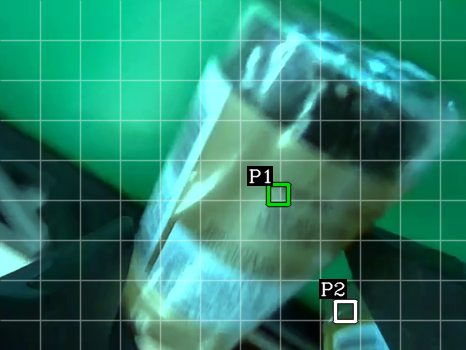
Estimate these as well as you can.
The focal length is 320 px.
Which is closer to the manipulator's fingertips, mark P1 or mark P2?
Mark P1

